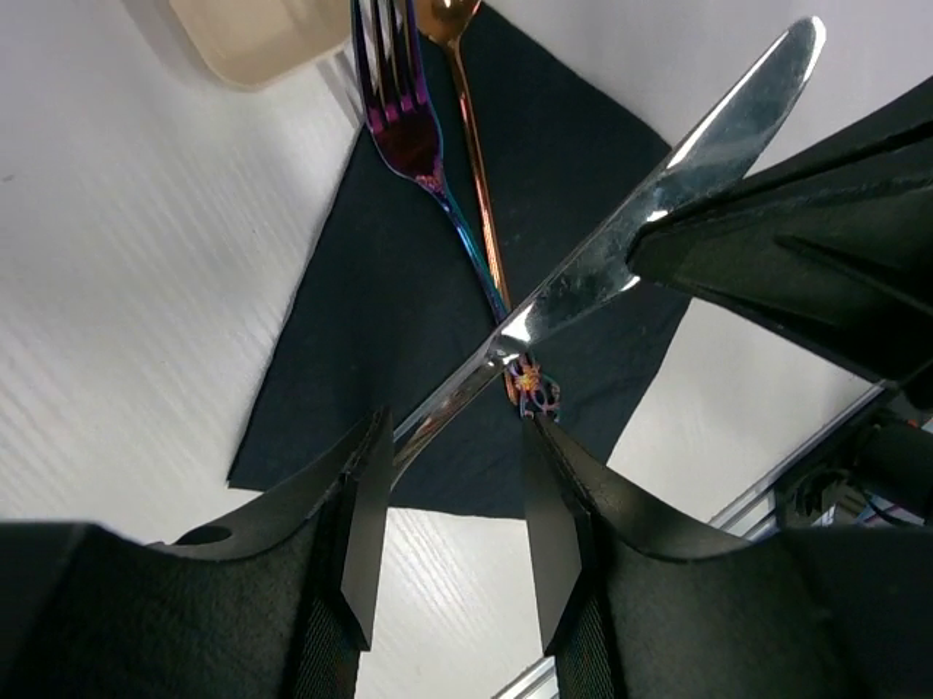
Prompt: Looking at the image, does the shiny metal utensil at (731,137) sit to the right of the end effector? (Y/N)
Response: Y

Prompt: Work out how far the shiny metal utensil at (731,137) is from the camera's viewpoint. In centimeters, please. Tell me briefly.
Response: Somewhere near 14.3 cm.

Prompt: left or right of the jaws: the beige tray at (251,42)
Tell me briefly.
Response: My answer: left.

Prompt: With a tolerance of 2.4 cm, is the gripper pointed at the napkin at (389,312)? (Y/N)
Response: N

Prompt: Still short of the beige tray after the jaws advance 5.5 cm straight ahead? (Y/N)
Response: Y

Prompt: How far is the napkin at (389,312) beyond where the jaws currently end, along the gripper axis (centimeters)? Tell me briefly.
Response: 7.3 cm from the fingertips.

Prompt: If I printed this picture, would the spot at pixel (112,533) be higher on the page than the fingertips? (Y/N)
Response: N.

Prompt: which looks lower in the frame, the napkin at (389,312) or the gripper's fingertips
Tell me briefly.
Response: In the frame, the gripper's fingertips appear lower than the napkin at (389,312).

